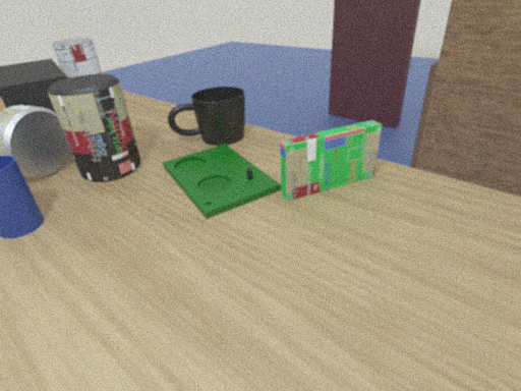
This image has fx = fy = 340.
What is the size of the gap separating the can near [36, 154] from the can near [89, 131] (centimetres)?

about 2.4 cm

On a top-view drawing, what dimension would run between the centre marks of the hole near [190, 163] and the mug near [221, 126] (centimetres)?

about 10.3 cm

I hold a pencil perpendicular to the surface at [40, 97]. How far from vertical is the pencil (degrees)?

about 90 deg

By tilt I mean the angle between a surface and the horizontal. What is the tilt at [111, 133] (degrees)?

about 90 deg

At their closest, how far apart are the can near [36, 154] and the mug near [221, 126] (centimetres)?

about 12.4 cm

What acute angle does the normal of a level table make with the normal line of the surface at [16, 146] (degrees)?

about 90 deg

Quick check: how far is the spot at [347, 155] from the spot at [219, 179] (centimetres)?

about 14.3 cm

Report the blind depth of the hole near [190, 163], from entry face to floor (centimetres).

about 0.5 cm

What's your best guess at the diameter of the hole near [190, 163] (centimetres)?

about 3.9 cm

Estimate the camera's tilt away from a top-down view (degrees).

about 57 deg

